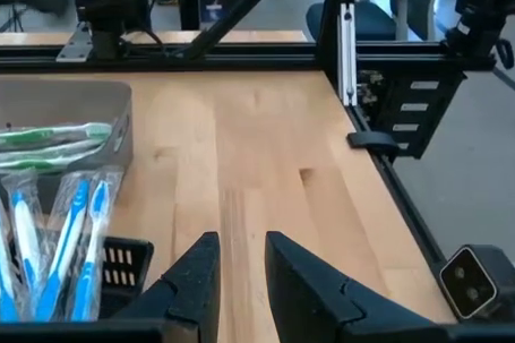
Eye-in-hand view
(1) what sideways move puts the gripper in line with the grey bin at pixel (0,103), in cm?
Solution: left 25.7 centimeters
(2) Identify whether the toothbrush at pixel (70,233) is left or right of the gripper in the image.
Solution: left
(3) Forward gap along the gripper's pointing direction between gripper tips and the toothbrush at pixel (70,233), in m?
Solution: 0.151 meters
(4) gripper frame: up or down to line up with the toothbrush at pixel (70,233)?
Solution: down
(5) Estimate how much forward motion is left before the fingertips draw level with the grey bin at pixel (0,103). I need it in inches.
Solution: 13.5 inches
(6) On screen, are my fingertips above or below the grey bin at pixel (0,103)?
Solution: below
